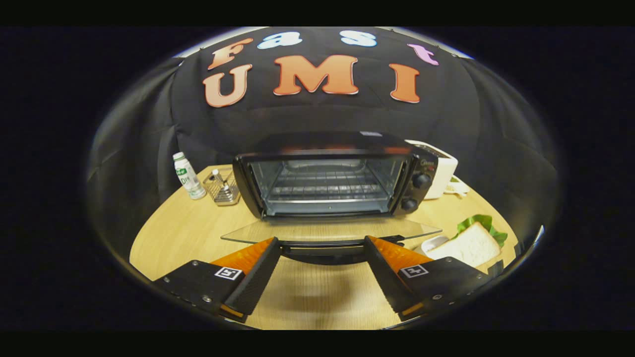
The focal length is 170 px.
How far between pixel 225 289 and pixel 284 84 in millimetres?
709

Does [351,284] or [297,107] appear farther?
[297,107]

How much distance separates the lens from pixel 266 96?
622mm

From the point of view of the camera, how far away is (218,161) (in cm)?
85.2

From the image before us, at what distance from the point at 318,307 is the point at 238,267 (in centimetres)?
15.2

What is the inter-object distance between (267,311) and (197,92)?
3.265 ft

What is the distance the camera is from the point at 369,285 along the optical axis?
18.7 centimetres

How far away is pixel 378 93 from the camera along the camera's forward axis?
1.748 ft

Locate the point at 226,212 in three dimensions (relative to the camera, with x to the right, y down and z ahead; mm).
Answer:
(-201, 75, 385)

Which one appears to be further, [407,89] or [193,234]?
[407,89]

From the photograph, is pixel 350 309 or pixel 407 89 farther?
pixel 407 89

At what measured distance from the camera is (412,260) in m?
0.09

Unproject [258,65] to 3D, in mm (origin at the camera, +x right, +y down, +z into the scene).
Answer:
(-203, -535, 535)

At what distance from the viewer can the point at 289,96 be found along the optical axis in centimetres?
61.2

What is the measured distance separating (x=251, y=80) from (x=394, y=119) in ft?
2.19

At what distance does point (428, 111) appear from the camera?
0.50m

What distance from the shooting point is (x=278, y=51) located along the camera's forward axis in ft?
1.60
